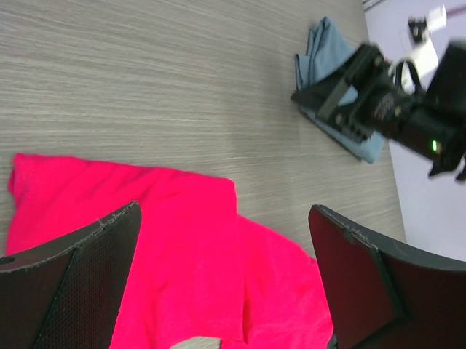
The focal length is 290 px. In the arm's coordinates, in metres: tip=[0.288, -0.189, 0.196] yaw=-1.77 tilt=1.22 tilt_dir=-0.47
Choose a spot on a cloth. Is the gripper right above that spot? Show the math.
Cloth: at (212, 274)
Going straight down, the gripper lands at: (122, 229)
Offset right in the picture ≈ 0.095 m
Offset up in the picture ≈ -0.047 m
Picture right, in the arm's axes = (cos(yaw), sin(yaw)) = (cos(-1.77), sin(-1.77)) = (-0.198, -0.980)
Picture up, in the arm's axes = (-sin(yaw), cos(yaw)) = (0.980, -0.198)
Move = offset right × picture right + offset up × picture up = 0.095 × (-0.198, -0.980) + (-0.047) × (0.980, -0.198) = (-0.065, -0.084) m
Target = tip + move = (0.288, -0.189) + (-0.065, -0.084) = (0.223, -0.273) m
Length of the move = √((-0.065)² + (-0.084)²) = 0.106 m
Lined up (within 0.02 m)? 0.106 ≥ 0.02, so no
